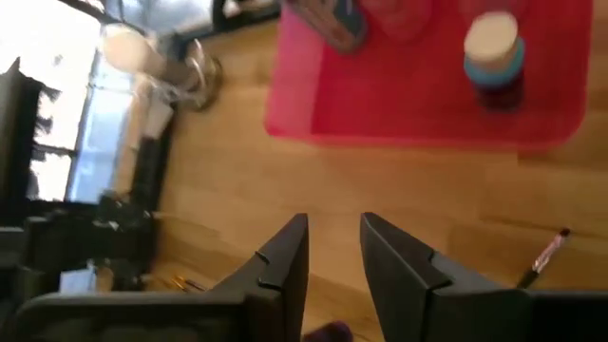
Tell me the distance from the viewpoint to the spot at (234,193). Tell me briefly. The camera is separated from the spot at (234,193) by 0.430 m.
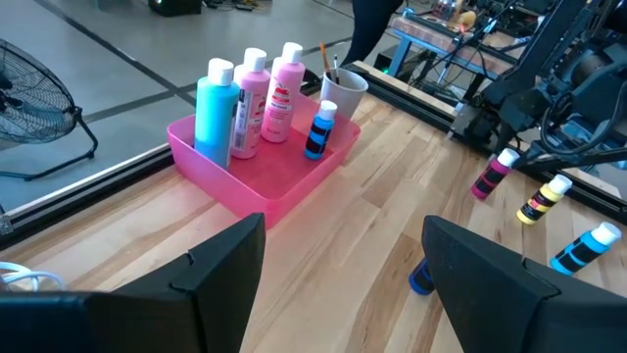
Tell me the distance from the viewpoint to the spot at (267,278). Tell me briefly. The camera is separated from the spot at (267,278) by 0.361 m.
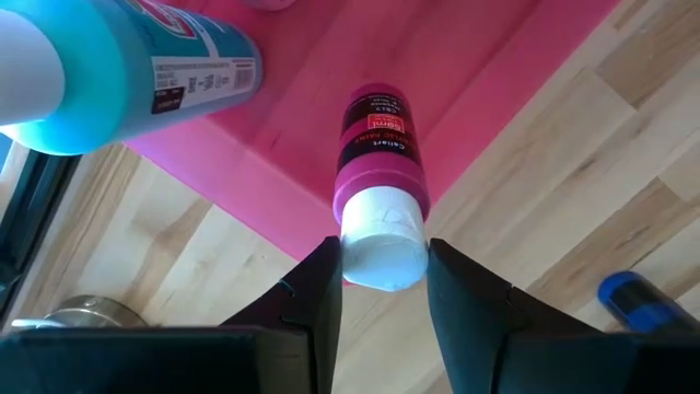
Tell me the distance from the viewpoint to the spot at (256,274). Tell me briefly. The camera is separated from the spot at (256,274) by 0.275 m.
